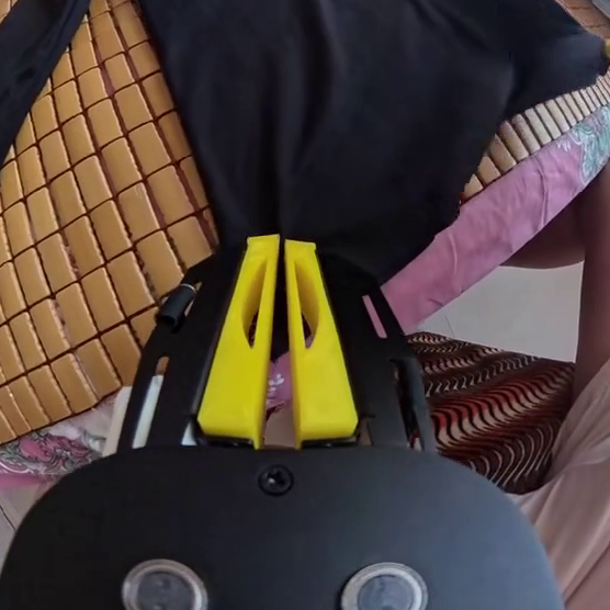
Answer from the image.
Q: What is the distance between the camera and the spot at pixel x=66, y=287?
A) 14.8 centimetres
B) 21.2 centimetres
A: B)
Q: What's the camera's distance to the spot at pixel x=291, y=42?
A) 21.3 centimetres
B) 11.5 centimetres
A: A)
Q: I'd like the distance from the camera to the spot at pixel x=495, y=143.
A) 89.1 centimetres
B) 168.5 centimetres
C) 47.1 centimetres
D) 24.9 centimetres
A: D)
Q: From the camera's point of view, is the spot at pixel x=494, y=424 or the spot at pixel x=162, y=238 farther away?
A) the spot at pixel x=494, y=424
B) the spot at pixel x=162, y=238
A: A)
